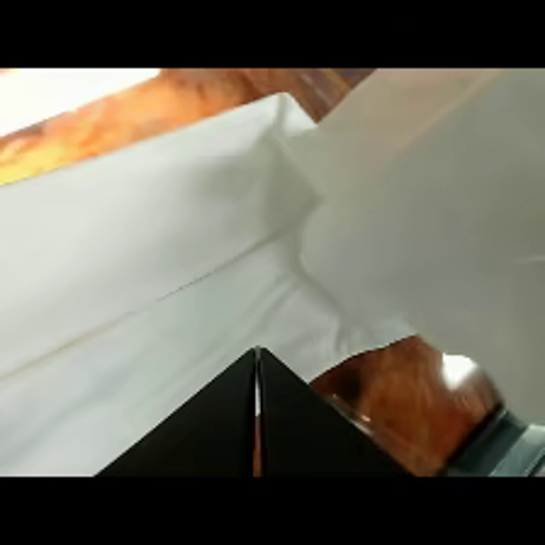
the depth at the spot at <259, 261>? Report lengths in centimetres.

39.5 centimetres

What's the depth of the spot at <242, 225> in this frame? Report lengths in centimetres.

38.4 centimetres

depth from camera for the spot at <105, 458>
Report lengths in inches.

13.3 inches

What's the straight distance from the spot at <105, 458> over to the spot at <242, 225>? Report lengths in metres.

0.167 metres

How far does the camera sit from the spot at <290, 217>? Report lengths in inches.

16.1 inches

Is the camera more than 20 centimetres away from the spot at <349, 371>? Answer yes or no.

Yes

